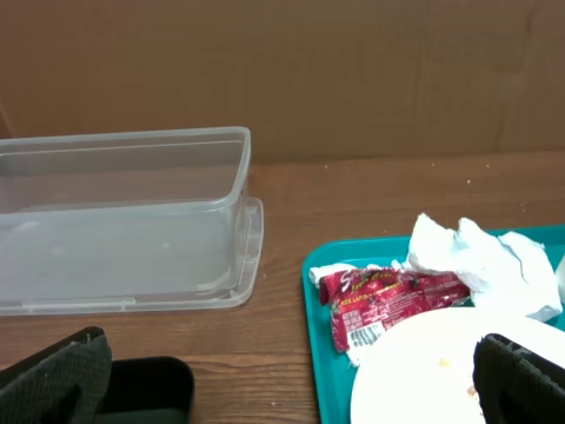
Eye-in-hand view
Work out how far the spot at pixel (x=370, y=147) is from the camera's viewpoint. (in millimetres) 608 mm
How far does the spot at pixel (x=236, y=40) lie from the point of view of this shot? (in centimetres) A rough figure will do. 54 cm
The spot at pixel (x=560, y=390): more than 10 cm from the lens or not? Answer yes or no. no
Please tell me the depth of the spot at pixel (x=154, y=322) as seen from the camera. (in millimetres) 334 mm
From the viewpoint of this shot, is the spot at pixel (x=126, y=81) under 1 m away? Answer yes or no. yes
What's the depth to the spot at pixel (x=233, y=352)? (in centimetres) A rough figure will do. 30 cm
